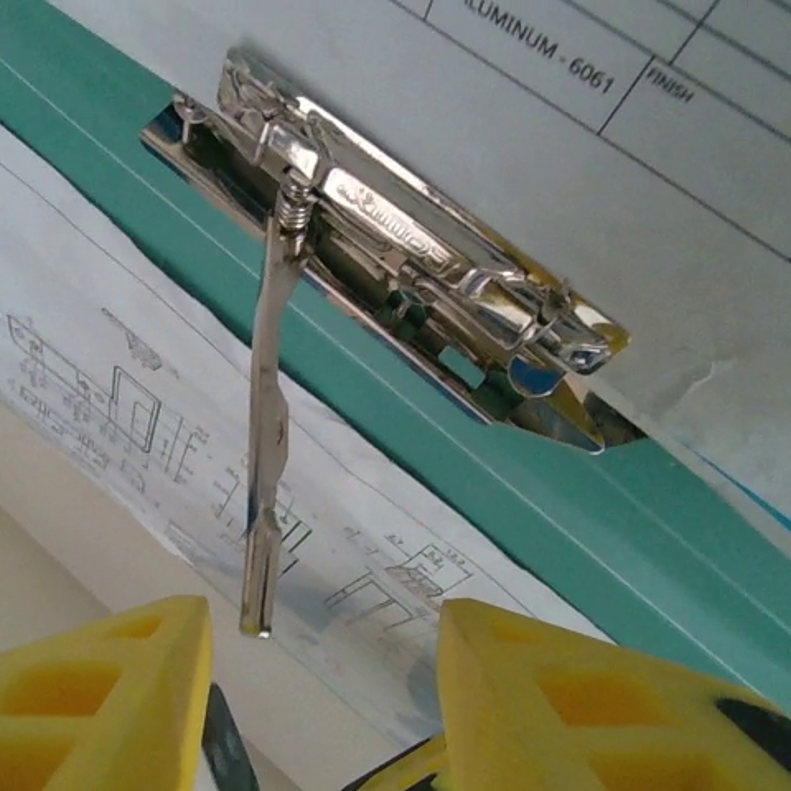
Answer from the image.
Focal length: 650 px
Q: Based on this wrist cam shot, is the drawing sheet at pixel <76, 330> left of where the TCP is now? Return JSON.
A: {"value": true}
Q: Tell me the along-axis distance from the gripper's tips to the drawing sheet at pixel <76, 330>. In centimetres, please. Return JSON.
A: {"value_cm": 13.4}
